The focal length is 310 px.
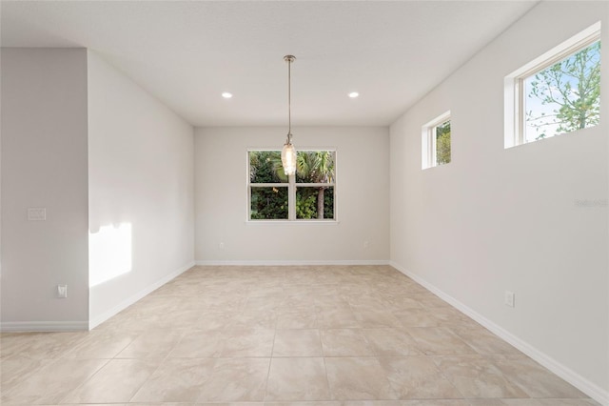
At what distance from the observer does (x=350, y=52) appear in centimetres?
296

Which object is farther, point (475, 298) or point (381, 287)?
point (381, 287)

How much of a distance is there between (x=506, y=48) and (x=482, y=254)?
180 cm

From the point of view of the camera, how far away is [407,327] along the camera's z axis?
2848 mm

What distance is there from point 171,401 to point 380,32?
308 centimetres

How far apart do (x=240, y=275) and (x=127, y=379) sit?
295cm

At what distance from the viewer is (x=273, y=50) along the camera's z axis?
9.59 feet

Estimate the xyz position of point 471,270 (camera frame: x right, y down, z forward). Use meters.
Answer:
(1.66, 0.67, 3.06)

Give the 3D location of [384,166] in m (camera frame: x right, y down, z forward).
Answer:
(1.54, -0.70, 5.87)

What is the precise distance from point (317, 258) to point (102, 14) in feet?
15.2

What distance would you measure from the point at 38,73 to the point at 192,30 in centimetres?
159

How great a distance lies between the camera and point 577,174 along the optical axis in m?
1.92

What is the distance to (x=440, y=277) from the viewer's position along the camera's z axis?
3.78 metres

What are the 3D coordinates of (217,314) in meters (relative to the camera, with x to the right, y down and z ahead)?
(-0.92, 1.17, 3.25)

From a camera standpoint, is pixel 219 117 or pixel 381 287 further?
pixel 219 117

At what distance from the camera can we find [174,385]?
1.95 m

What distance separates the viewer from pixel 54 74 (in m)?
2.85

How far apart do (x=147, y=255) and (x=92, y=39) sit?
253 cm

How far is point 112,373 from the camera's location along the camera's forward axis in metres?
2.11

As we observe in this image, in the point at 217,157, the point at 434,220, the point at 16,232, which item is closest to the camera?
the point at 16,232

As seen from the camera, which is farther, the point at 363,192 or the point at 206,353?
the point at 363,192

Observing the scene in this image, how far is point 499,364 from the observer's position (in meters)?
2.17

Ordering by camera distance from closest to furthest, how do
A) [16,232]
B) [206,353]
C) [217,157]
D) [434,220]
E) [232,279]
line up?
[206,353] < [16,232] < [434,220] < [232,279] < [217,157]
